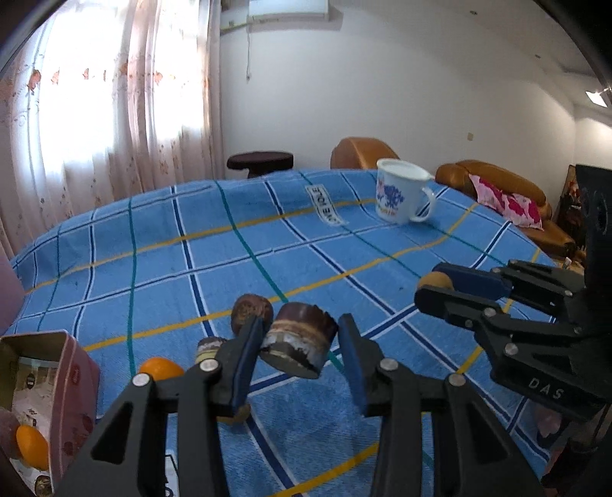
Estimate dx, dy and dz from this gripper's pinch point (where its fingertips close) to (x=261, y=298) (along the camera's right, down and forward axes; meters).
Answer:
(-0.030, -0.005, 0.058)

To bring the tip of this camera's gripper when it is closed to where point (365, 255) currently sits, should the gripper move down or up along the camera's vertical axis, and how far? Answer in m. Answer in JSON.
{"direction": "up", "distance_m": 0.042}

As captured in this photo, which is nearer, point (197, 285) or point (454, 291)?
point (454, 291)

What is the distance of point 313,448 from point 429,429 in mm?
80

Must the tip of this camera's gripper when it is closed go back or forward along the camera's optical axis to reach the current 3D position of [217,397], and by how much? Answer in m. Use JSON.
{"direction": "back", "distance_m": 0.065}

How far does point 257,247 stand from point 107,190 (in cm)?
116.5

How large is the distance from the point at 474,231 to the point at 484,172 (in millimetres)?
2484

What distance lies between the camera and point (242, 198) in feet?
1.133

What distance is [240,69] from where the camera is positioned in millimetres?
1742

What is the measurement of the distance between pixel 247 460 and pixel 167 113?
188.5 centimetres

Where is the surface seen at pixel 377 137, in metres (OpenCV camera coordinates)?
(0.820, -1.295, 2.101)

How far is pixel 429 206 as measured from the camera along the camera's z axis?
0.333 metres

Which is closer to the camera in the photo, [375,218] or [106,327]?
[106,327]

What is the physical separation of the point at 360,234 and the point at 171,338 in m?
0.282

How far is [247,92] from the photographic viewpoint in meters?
1.902

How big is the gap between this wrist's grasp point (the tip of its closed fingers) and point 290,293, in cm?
10.0

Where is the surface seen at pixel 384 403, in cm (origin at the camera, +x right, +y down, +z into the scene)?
(2.8, 4.6, 6.2)

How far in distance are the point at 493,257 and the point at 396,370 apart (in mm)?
338

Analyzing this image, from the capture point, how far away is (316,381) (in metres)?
0.153

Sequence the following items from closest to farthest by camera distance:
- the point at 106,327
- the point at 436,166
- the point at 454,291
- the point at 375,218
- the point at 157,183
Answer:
the point at 454,291 < the point at 106,327 < the point at 375,218 < the point at 157,183 < the point at 436,166

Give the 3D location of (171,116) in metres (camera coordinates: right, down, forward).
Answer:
(-0.942, -1.075, 1.294)

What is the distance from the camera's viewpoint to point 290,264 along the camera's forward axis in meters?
0.269

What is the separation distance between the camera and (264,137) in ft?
7.136

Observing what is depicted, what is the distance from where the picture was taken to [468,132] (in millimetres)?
1884

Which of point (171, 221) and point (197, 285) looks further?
point (171, 221)

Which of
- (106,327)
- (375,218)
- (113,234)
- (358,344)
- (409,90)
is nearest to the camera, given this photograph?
(358,344)

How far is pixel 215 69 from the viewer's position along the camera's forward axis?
1.572m
